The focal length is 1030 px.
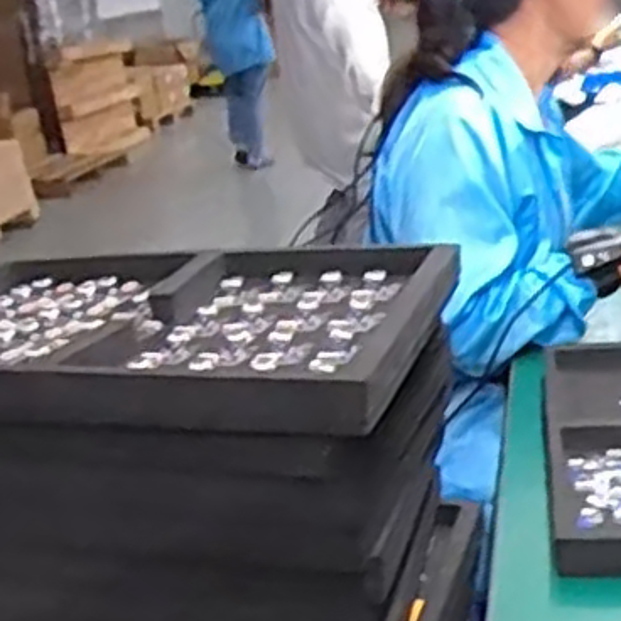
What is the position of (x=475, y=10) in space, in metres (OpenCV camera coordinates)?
(0.207, -0.370, 1.325)

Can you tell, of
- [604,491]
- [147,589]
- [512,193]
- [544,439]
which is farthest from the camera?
[512,193]

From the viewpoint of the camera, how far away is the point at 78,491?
725 mm

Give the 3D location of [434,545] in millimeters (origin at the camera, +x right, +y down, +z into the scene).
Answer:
(111, 212, 907)

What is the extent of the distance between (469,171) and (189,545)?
0.654 meters

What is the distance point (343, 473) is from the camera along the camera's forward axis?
649mm

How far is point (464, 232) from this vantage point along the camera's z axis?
1.215 m

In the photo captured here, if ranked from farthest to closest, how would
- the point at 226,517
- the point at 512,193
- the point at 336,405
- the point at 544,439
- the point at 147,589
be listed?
the point at 512,193 > the point at 544,439 > the point at 147,589 > the point at 226,517 > the point at 336,405

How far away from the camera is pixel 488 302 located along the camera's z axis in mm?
1195

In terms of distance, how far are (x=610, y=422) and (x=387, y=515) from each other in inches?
13.64

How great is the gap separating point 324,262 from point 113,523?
27.6 cm

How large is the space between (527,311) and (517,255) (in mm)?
68

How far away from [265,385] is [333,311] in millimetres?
184

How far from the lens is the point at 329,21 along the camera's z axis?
2896 mm

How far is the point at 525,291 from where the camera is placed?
1218 millimetres

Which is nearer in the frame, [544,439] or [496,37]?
[544,439]

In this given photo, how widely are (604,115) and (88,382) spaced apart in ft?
6.517

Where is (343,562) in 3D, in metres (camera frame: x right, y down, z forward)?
(0.021, 0.168, 0.675)

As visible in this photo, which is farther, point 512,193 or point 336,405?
point 512,193

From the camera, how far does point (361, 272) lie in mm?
840

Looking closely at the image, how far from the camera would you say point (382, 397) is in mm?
614

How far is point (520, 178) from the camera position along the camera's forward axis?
1265 millimetres

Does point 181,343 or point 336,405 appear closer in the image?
point 336,405
